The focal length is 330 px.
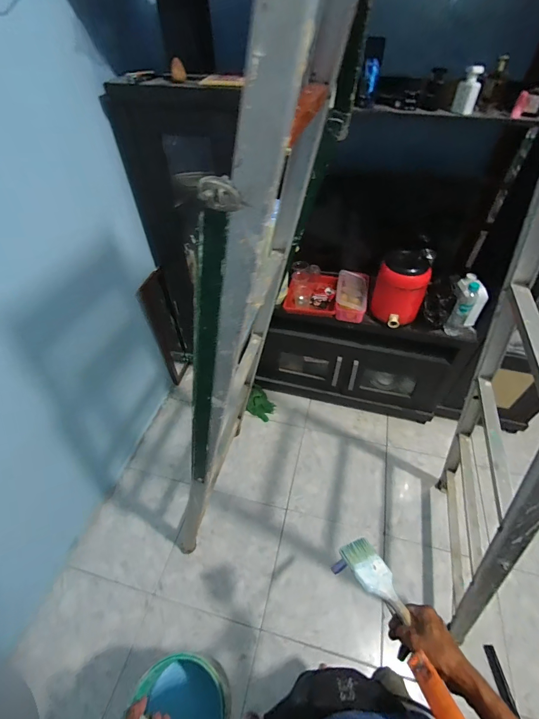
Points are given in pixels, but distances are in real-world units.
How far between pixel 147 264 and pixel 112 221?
0.240 meters

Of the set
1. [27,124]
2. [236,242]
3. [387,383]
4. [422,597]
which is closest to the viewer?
[236,242]

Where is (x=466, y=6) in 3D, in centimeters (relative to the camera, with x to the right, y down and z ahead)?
(63.9, -114.0, 101.8)

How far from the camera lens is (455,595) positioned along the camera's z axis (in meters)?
1.081

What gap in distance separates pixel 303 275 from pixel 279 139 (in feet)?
3.881

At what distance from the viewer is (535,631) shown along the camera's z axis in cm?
113.7

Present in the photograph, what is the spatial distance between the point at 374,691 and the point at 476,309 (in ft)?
3.803

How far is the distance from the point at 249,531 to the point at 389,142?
1.772 meters

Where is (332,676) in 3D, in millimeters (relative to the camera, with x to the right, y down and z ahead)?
(90, 448, 474)

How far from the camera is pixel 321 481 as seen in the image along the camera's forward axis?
1.501 metres

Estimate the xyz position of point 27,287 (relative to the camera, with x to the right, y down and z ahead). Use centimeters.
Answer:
(-74.0, -22.3, 102.1)

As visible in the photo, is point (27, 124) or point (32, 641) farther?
point (32, 641)

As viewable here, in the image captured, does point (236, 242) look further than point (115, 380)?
No

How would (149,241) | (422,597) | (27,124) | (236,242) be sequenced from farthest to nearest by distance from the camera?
(149,241), (422,597), (27,124), (236,242)

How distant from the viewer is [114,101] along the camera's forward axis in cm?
100.0

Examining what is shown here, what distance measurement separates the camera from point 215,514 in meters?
1.408

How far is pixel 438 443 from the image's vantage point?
1669mm

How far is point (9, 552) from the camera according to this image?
3.544 feet

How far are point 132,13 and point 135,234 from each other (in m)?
0.741

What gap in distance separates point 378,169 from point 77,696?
228.9 centimetres

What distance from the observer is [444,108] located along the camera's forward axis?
3.121 feet

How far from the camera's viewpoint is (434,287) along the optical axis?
4.026 feet

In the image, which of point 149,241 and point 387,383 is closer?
point 149,241
